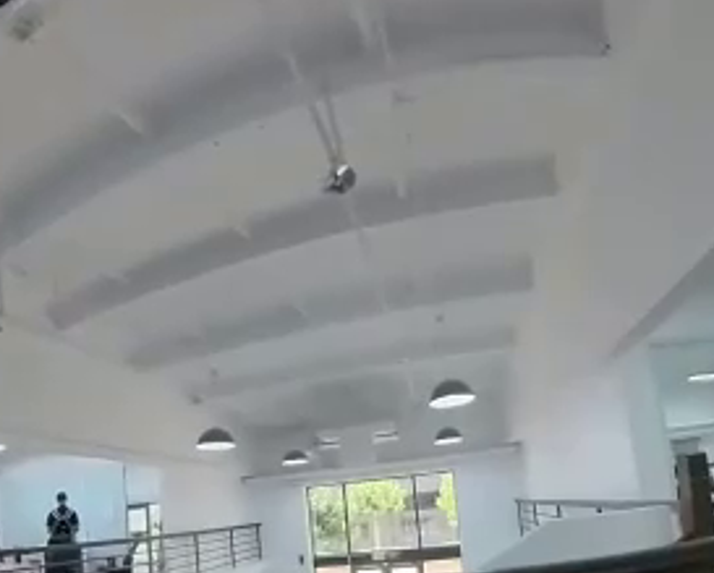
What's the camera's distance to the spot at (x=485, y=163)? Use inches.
132.2 in
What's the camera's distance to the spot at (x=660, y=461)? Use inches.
103.9 in
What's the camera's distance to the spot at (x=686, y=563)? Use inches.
25.8 in
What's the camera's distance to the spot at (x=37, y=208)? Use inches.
110.6 in
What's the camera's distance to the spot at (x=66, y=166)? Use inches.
103.6 in
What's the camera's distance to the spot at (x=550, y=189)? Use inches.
137.7 in
